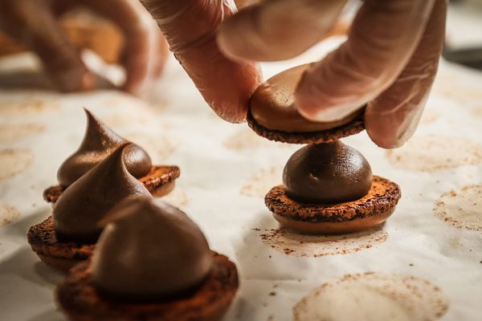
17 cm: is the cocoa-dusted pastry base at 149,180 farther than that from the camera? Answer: Yes
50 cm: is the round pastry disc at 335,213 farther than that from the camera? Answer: No
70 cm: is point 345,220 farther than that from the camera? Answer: No
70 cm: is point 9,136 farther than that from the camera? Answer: No
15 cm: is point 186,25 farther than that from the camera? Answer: Yes
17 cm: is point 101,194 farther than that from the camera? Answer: Yes
